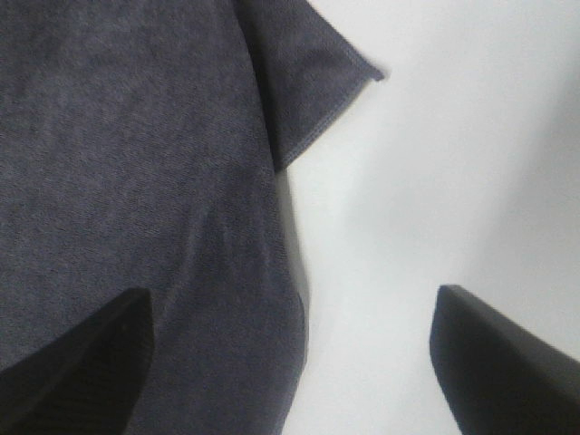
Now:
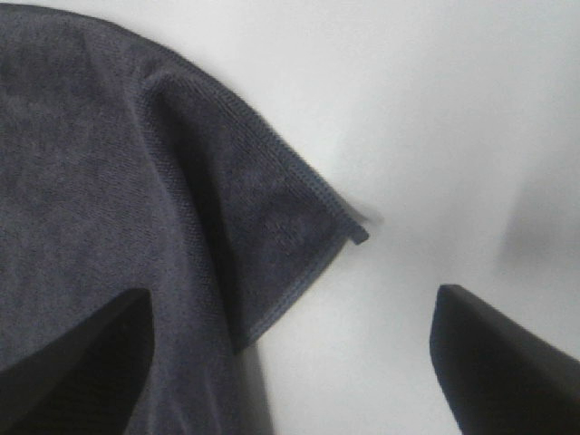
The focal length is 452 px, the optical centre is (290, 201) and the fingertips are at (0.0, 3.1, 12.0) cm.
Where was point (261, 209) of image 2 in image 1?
[302, 62]
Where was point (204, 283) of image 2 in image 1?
[254, 116]
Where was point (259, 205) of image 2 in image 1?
[301, 59]
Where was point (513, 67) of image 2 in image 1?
out of view
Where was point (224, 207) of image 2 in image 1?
[272, 62]
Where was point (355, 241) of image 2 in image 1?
[376, 79]
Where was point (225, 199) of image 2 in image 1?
[274, 55]
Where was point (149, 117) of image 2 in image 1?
out of view
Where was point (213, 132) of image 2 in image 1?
[266, 3]
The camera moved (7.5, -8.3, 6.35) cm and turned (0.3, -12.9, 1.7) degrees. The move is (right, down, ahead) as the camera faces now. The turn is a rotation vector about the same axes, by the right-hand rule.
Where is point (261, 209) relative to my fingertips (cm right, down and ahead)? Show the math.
In image 1: (302, 62)
Lens distortion: small
Without the rotation = (302, 62) rotated by (-0.3, 12.9, -1.7) degrees = (402, 58)
Shift in y = 58 - 209 = -151 px
Pixels from centre = 58 - 201 = -143 px
Depth = (focal length × move down - pixels from centre × move ahead) / shift = (452 × (-8.3) - (-143) × 6.35) / (-151) = (-3751.6 - (-908.05)) / (-151) = -2843.55 / (-151) = 18.8 cm
Right of the camera = (x - centre x) × depth / focal length = (261 - 290) × 18.8 / 452 = -1.2 cm
Down from the camera = (y - centre y) × depth / focal length = (209 - 201) × 18.8 / 452 = 0.3 cm
From the fingertips = (right, down, depth) - fingertips = (-1.2, 0.3, 18.8) - (0.0, 3.1, 12.0) = (-1.2, -2.8, 6.8) cm
Between the fingers? no
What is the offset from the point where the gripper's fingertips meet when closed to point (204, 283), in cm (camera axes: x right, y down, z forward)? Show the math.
In image 1: (254, 116)
Lens distortion: small
Without the rotation = (254, 116) rotated by (-0.3, 12.9, -1.7) degrees = (354, 117)
Shift in y = 117 - 283 = -166 px
Pixels from centre = 117 - 201 = -84 px
Depth = (focal length × move down - pixels from centre × move ahead) / shift = (452 × (-8.3) - (-84) × 6.35) / (-166) = (-3751.6 - (-533.4)) / (-166) = -3218.2 / (-166) = 19.4 cm
Right of the camera = (x - centre x) × depth / focal length = (204 - 290) × 19.4 / 452 = -3.7 cm
Down from the camera = (y - centre y) × depth / focal length = (283 - 201) × 19.4 / 452 = 3.5 cm
From the fingertips = (right, down, depth) - fingertips = (-3.7, 3.5, 19.4) - (0.0, 3.1, 12.0) = (-3.7, 0.4, 7.4) cm
Between the fingers? no
